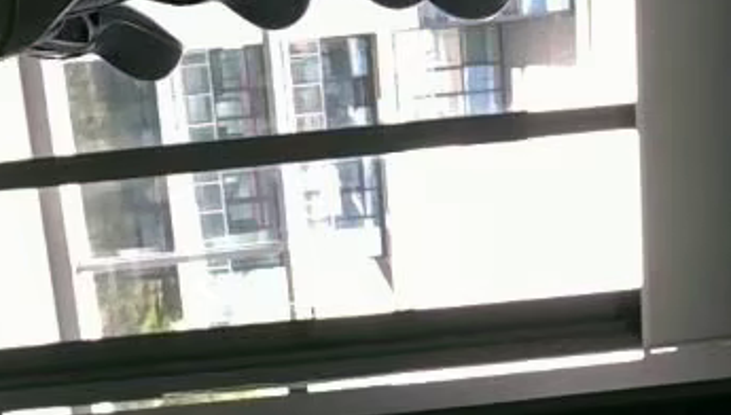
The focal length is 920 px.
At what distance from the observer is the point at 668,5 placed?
7.206 feet

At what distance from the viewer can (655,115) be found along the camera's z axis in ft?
7.385

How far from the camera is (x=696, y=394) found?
415 millimetres

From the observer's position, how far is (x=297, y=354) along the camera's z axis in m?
2.582

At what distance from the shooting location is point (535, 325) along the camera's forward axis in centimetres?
262.8

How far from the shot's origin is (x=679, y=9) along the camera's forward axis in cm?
219.9
